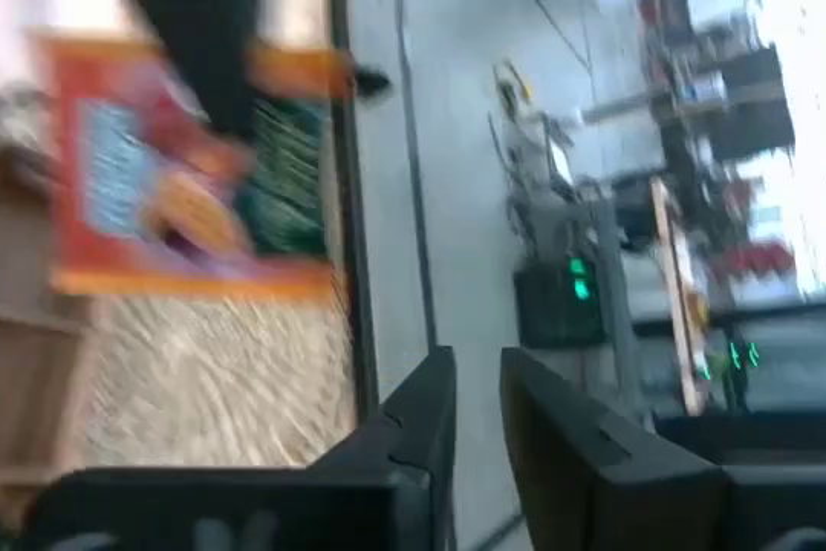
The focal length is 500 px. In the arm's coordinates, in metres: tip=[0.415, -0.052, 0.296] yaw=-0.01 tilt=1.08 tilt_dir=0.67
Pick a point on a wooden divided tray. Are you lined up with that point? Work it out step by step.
Wooden divided tray: pixel (11, 326)
Going straight down, the gripper lands at: (9, 379)
Gap right in the image ≈ -0.003 m
Gap up in the image ≈ 0.029 m
Image right, in the arm's axes = (cos(yaw), sin(yaw)) = (cos(-0.01), sin(-0.01)) = (1.000, -0.010)
Image up, in the arm's axes = (-sin(yaw), cos(yaw)) = (0.010, 1.000)
Move = gap right * image right + gap up * image up = -0.003 * (1.000, -0.010) + 0.029 * (0.010, 1.000) = (-0.003, 0.029) m
Goal = tip + move = (0.415, -0.052) + (-0.003, 0.029) = (0.412, -0.023) m
Distance to move = sqrt((-0.003)^2 + 0.029^2) = 0.029 m
Lined up (within 0.02 m)? 0.029 >= 0.02, so no
